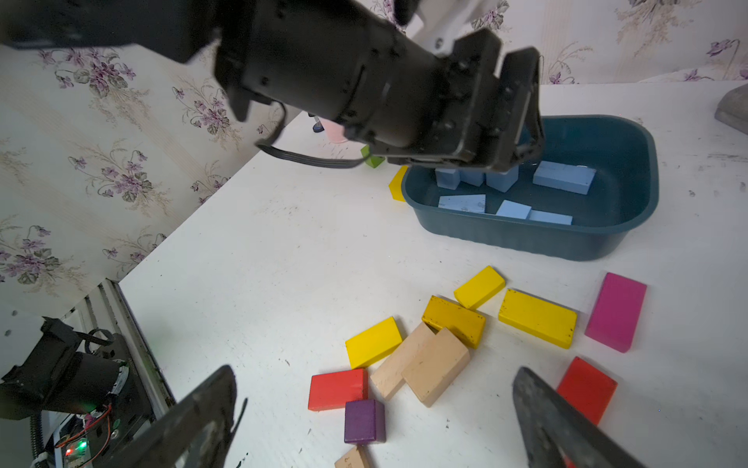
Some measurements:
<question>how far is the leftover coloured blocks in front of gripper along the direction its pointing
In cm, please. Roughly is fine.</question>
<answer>~13 cm</answer>
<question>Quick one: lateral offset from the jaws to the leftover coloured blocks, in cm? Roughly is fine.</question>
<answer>right by 15 cm</answer>
